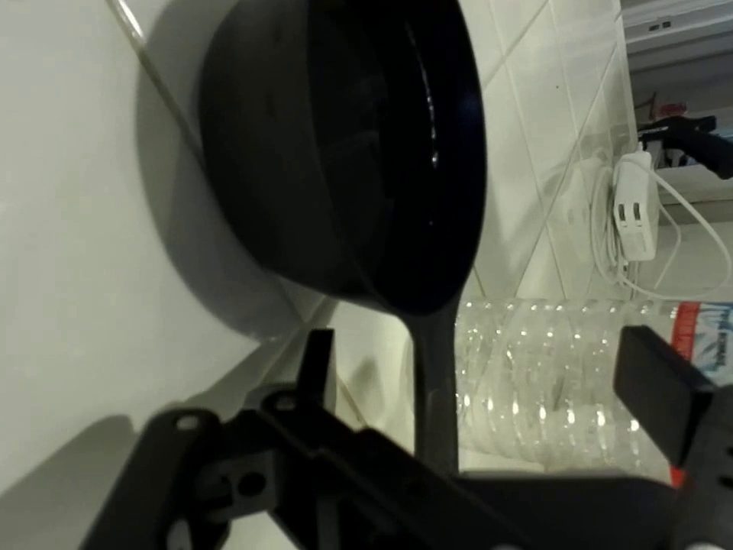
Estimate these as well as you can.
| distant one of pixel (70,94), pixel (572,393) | pixel (572,393) |
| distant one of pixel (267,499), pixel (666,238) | pixel (666,238) |
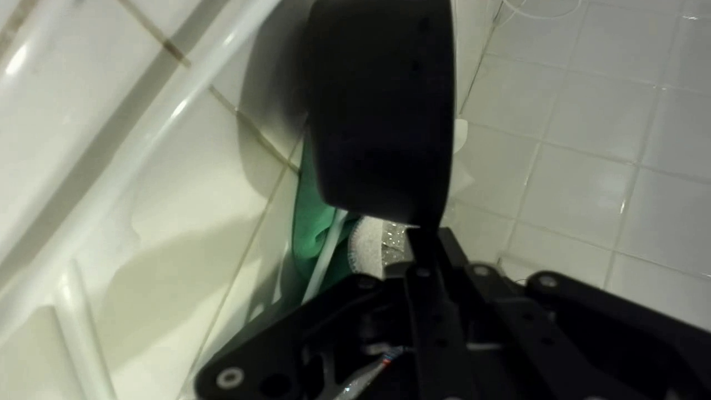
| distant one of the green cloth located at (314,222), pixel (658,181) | pixel (658,181) |
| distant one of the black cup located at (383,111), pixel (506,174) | pixel (506,174) |
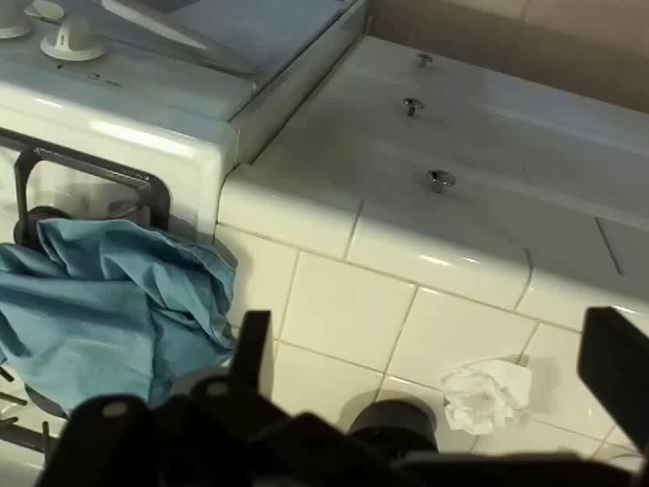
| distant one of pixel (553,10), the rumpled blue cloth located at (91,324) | pixel (553,10) |
